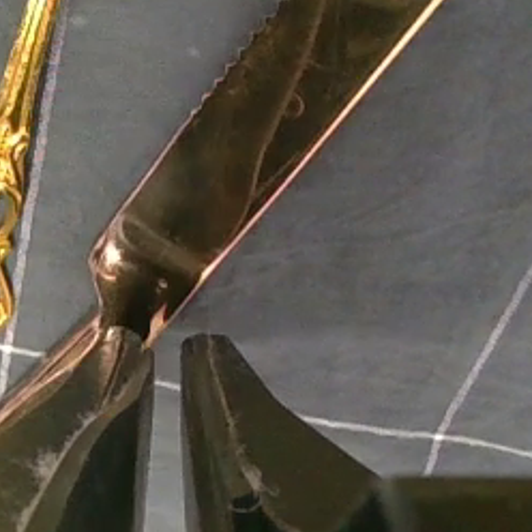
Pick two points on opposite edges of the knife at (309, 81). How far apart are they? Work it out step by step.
True size ≈ 1.8 cm
Opposite edges: (253, 34), (347, 113)
Size in pixels = √((347 − 253)² + (113 − 34)²) = 123 px
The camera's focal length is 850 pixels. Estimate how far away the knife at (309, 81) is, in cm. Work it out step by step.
Distance from the camera = focal length × true size ÷ size in pixels = 850 × 1.8 ÷ 123 = 12.4 cm
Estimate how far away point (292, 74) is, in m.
0.12
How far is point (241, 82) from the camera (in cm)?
12.5
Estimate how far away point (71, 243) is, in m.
0.15
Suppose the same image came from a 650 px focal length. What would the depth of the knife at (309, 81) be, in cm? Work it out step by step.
Distance from the camera = focal length × true size ÷ size in pixels = 650 × 1.8 ÷ 123 = 9.5 cm
